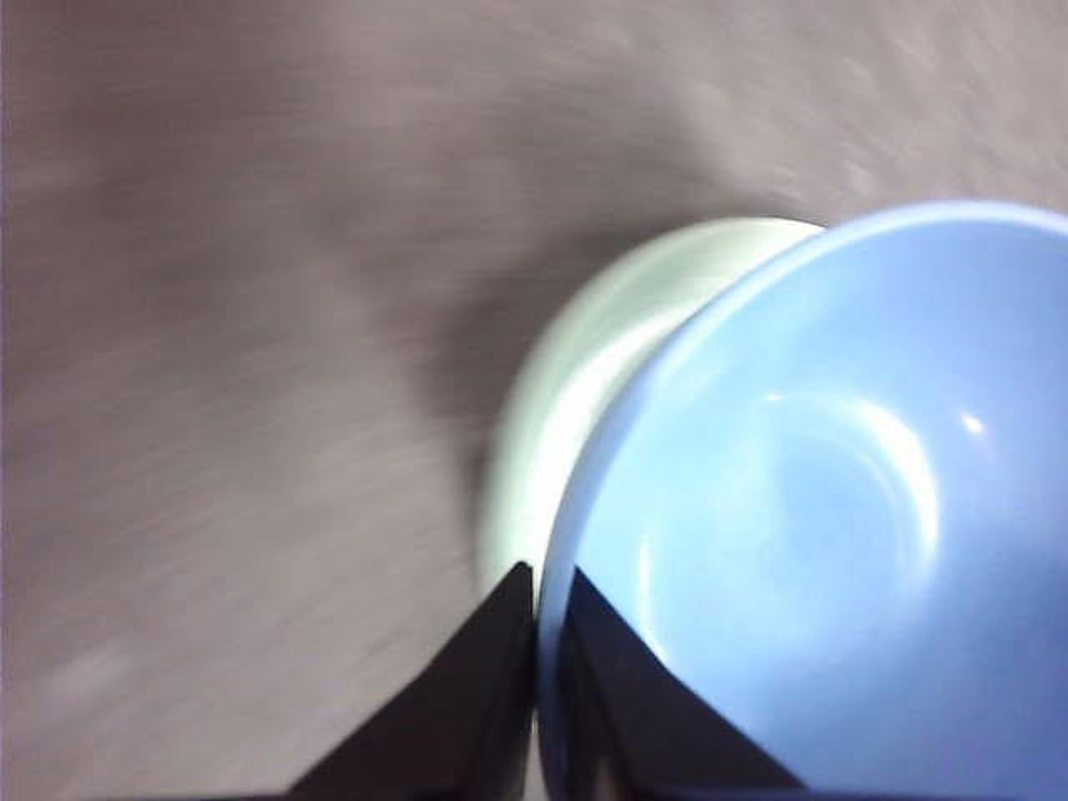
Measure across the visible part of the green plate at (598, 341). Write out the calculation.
Physical size ≈ 13.6 cm
Opposite edges: (478, 535), (730, 219)
Size in pixels = sqrt((730 - 478)^2 + (535 - 219)^2) = 404 px
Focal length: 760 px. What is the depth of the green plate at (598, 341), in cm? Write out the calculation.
Depth = focal length * physical size / size in pixels = 760 * 13.6 / 404 = 25.6 cm
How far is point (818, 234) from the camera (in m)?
0.123
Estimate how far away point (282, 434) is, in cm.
23.2
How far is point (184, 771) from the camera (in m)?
0.220
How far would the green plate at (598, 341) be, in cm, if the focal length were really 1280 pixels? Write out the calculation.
Depth = focal length * physical size / size in pixels = 1280 * 13.6 / 404 = 43.1 cm
